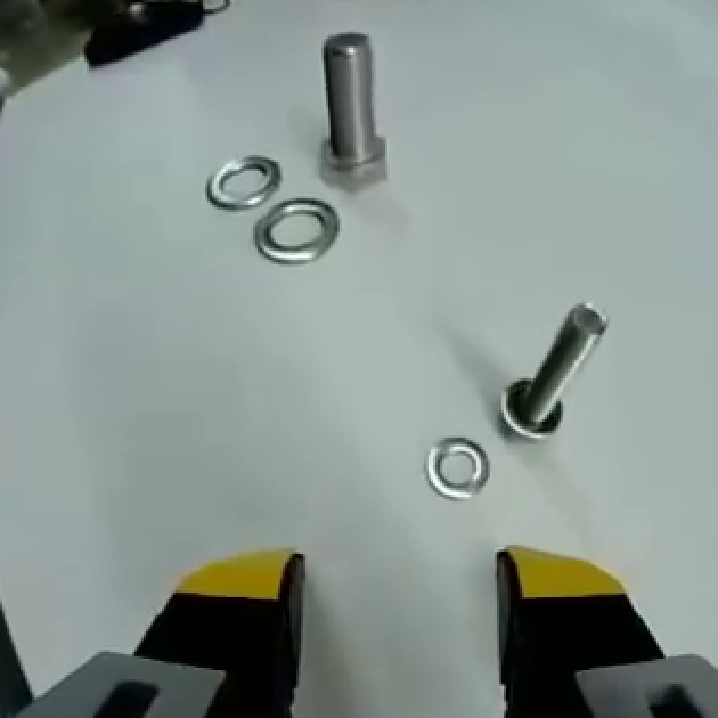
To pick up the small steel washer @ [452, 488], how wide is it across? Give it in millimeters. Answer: Maybe 19mm.
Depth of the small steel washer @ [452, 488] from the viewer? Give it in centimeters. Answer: It's about 14cm away.
